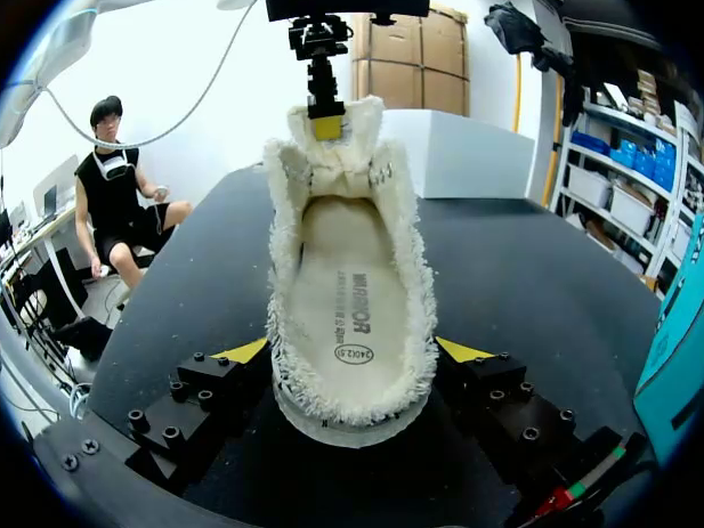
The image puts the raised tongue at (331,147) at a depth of 15.8 centimeters.
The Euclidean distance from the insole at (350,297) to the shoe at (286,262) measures 3.8 centimeters.
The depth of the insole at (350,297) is 12.7 centimeters.
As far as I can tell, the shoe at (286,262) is 11.3 centimeters from the camera.
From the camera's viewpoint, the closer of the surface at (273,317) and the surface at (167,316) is the surface at (273,317).
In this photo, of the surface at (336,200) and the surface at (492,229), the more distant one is the surface at (492,229).
